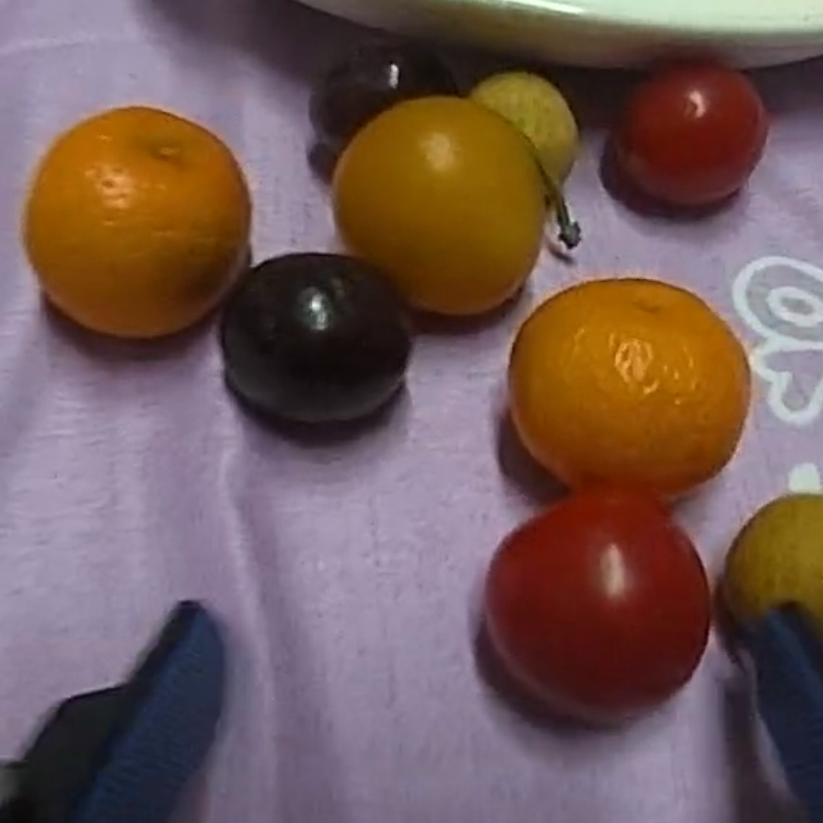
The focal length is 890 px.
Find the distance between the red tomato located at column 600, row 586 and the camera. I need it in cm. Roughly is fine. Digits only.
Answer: 11
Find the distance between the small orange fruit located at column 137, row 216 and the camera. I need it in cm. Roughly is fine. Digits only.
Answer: 13
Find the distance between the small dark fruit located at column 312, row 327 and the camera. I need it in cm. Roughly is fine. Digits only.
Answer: 13
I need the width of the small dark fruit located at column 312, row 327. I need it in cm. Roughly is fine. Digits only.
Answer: 3
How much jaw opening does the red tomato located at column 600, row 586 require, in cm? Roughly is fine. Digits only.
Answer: 3
